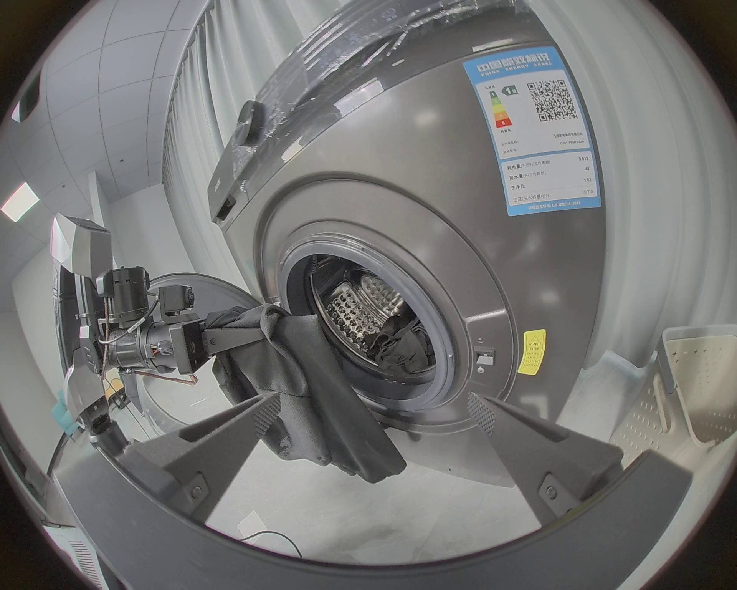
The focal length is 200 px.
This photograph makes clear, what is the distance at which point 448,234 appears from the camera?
0.479 feet

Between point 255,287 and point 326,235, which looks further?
point 255,287

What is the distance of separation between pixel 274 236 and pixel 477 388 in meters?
0.350

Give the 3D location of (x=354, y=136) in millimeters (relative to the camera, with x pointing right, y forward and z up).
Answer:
(-12, 138, 130)

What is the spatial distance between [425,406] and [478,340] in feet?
0.545

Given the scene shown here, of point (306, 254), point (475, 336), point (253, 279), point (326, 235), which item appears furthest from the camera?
point (253, 279)

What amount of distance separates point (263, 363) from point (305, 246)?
0.512 feet

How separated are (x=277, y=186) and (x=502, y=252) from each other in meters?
0.248

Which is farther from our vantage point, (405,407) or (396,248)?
(405,407)

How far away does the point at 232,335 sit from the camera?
0.635ft

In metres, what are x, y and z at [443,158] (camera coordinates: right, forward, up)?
(0.051, 0.116, 0.093)

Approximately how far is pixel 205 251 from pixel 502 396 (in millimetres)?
2676

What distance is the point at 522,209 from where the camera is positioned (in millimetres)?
104

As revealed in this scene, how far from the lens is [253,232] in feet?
0.984

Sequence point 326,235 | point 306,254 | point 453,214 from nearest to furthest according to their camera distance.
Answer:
point 453,214, point 326,235, point 306,254

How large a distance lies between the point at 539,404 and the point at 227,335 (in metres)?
0.354

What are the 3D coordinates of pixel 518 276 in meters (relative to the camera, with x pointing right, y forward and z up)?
(0.112, 0.127, 0.013)

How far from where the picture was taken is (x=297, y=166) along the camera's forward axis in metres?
0.182

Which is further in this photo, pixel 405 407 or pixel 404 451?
pixel 404 451

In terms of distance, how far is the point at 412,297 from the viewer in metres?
0.194

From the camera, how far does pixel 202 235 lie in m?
1.699

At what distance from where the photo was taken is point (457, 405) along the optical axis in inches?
9.43

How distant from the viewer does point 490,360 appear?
179 mm
